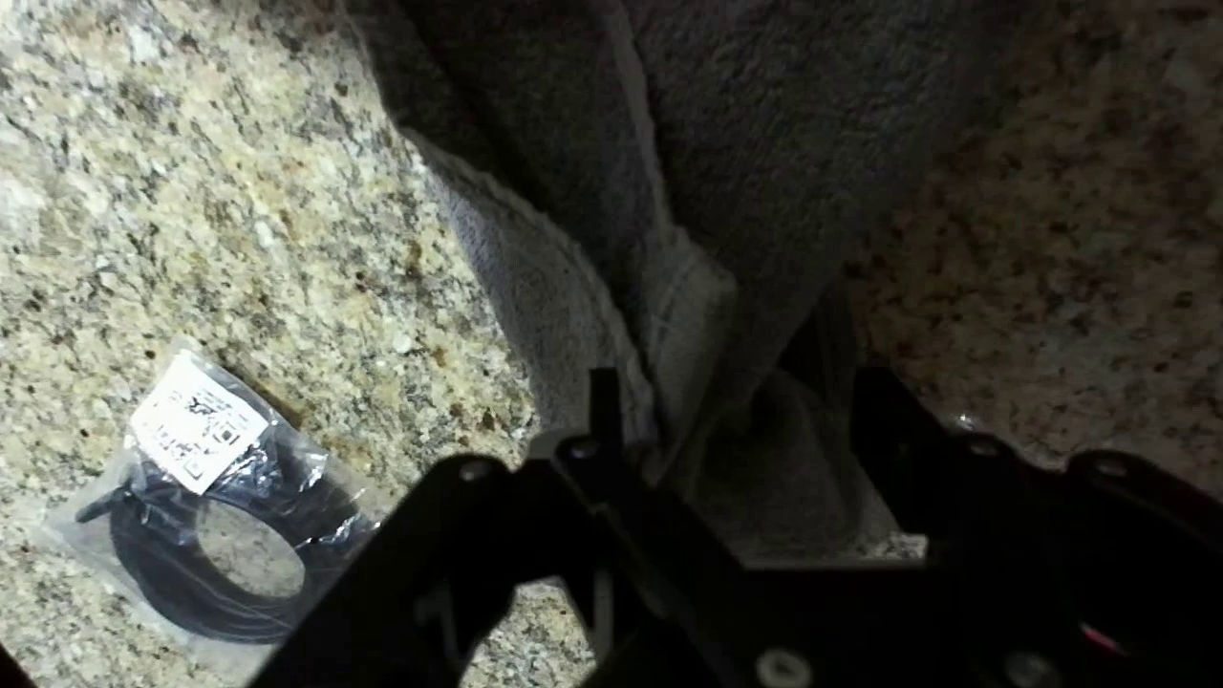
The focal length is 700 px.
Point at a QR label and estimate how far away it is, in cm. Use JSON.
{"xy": [197, 426], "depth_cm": 33.9}
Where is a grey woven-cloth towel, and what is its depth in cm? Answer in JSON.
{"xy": [669, 141], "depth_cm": 19.4}
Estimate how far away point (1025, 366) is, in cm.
28.3
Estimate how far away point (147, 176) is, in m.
0.31
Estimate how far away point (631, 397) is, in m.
0.19
